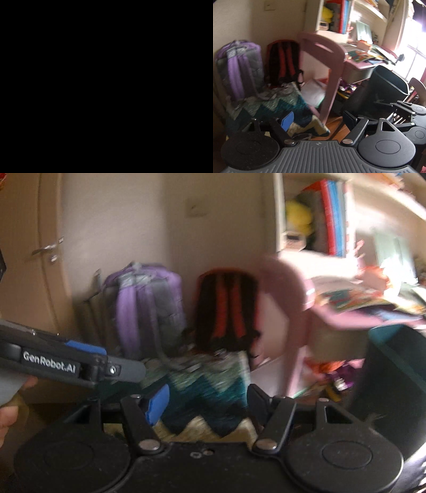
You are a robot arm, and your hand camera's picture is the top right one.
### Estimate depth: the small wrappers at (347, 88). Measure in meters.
0.977 m

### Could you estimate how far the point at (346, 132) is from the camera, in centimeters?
94.2 cm

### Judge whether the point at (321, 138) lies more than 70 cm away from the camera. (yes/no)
Yes

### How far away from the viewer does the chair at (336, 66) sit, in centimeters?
46.7 cm

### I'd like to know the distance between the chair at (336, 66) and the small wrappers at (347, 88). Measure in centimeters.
56.3 cm

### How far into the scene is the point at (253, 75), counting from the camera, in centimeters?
51.9 cm

